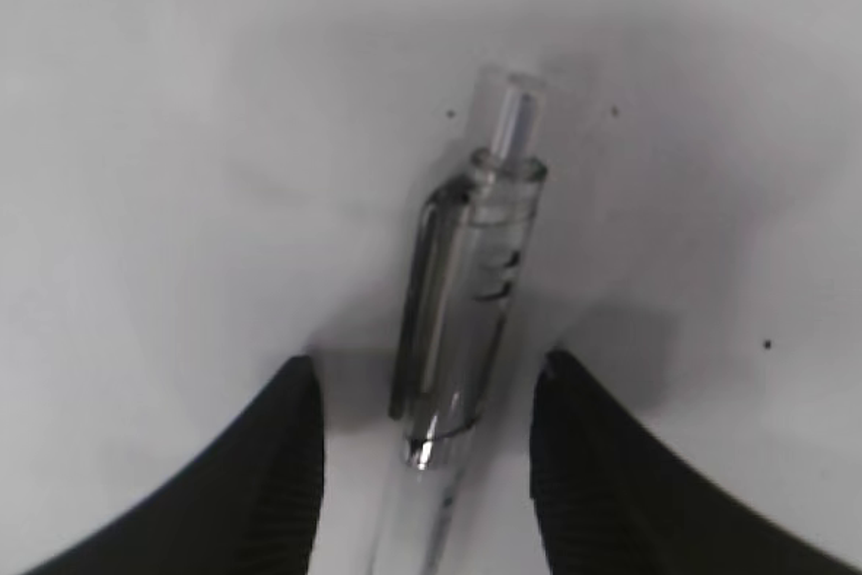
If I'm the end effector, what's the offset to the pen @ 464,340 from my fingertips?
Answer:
Right: 0.2 inches; up: 0.6 inches; back: 0.5 inches.
